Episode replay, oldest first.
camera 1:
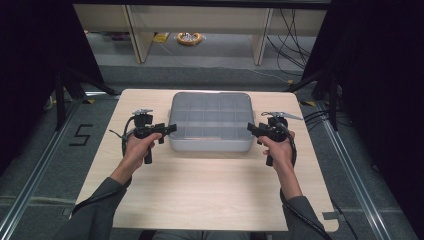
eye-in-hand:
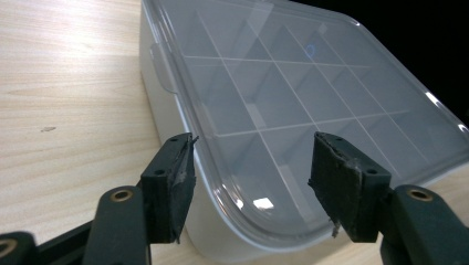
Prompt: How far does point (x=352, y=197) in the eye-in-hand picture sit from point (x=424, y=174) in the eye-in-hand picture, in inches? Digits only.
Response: 7.3

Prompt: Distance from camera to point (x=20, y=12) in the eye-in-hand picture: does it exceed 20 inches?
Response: No

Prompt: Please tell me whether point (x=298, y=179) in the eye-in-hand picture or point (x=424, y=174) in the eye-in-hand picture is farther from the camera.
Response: point (x=424, y=174) in the eye-in-hand picture

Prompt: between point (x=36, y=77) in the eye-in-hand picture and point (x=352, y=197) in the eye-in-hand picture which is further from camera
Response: point (x=36, y=77) in the eye-in-hand picture

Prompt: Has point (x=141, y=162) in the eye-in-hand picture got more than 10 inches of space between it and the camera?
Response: No

